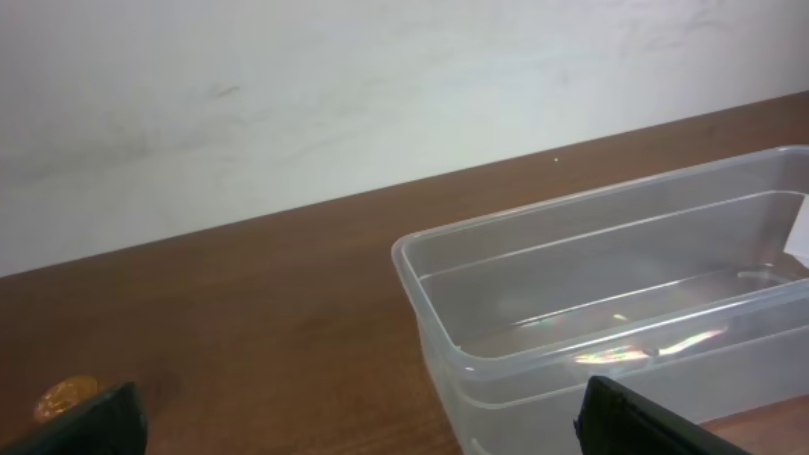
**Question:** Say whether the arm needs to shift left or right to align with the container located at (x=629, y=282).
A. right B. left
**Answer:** A

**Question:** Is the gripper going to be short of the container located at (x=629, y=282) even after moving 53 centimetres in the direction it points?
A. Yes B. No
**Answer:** B

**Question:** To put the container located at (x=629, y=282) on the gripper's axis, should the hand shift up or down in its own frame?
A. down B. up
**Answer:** A

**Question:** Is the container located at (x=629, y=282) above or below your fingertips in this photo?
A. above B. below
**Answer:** A

